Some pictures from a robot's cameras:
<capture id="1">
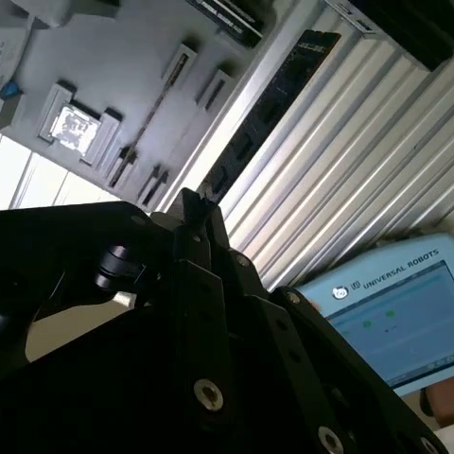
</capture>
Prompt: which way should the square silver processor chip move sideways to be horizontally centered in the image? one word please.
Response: Right.

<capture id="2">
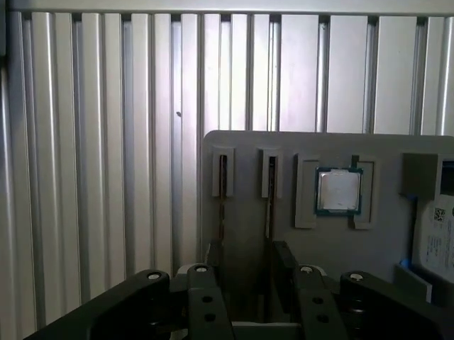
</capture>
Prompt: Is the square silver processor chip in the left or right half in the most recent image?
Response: Right.

